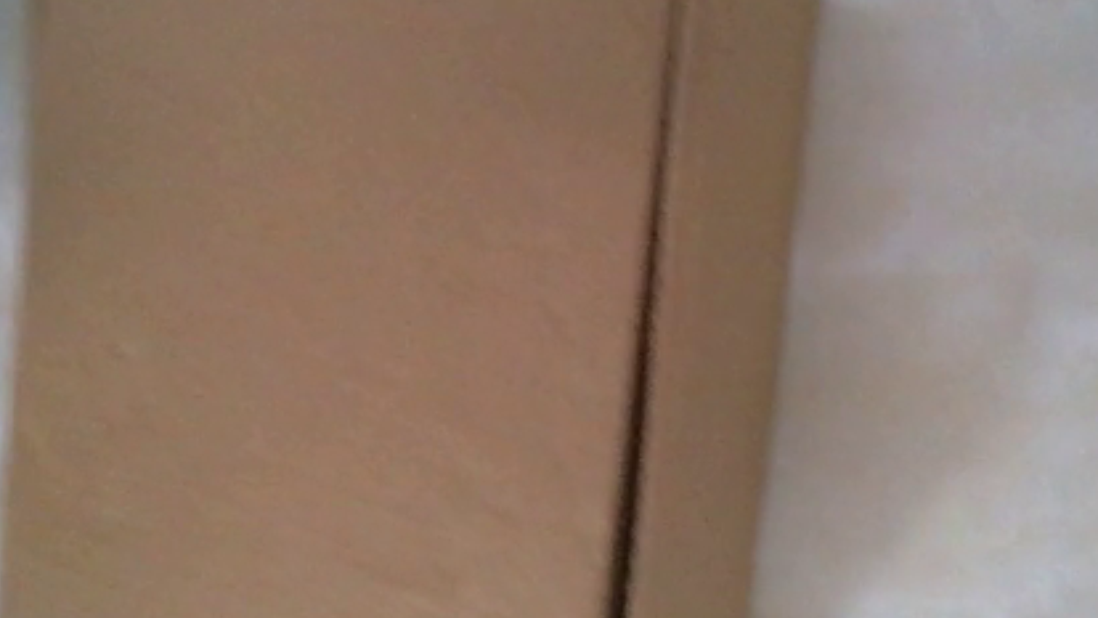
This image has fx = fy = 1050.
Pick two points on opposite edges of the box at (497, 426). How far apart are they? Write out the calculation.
True size: about 15.2 cm
Edges: (18, 398), (764, 442)
Size in pixels = sqrt((764 - 18)^2 + (442 - 398)^2) = 747 px
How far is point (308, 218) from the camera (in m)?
0.175
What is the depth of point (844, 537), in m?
0.191
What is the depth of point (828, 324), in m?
0.189
